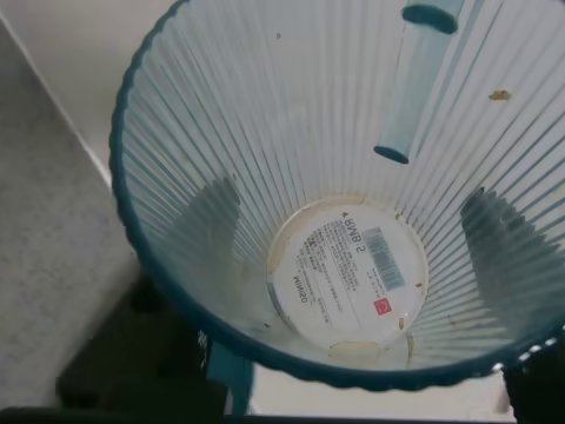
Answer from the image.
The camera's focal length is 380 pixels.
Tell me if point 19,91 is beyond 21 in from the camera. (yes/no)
no
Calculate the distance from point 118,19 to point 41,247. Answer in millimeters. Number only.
174
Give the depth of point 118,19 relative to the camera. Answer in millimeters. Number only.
248
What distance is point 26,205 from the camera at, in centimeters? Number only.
28.9
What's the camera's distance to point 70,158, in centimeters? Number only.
32.3
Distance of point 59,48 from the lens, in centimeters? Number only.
27.5
